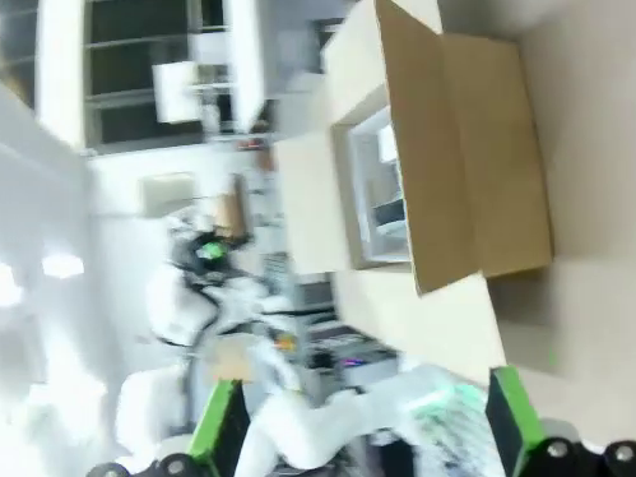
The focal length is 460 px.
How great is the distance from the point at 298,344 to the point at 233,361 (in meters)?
1.044

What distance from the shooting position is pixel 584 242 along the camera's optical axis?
1.324 feet

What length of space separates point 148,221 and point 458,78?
5.200m

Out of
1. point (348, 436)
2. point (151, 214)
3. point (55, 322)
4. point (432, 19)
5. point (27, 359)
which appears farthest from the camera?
point (151, 214)

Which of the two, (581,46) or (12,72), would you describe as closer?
(581,46)

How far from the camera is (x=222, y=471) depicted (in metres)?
0.109

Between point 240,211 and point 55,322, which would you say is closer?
point 240,211

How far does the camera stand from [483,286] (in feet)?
1.396

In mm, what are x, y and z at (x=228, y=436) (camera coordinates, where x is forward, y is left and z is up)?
(121, 26, -56)

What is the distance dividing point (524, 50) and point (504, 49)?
25mm

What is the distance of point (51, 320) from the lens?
3021 millimetres

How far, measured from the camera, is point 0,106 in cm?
247.7

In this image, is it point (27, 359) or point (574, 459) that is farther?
point (27, 359)

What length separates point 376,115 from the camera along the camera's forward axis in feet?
2.361

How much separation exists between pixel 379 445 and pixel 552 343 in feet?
6.253

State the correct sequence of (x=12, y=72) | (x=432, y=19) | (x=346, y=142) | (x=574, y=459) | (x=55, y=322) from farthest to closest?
(x=12, y=72) > (x=55, y=322) > (x=346, y=142) > (x=432, y=19) > (x=574, y=459)

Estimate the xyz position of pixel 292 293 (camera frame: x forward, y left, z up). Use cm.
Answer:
(246.2, 13.8, -29.7)

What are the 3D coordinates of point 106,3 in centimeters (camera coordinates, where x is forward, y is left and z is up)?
(460.3, 254.9, 279.8)

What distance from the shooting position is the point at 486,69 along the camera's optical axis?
0.427 meters

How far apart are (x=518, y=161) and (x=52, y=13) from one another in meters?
5.436

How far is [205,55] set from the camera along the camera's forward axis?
16.474 ft

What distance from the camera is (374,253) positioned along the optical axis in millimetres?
764

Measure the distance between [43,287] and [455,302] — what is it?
10.995 feet
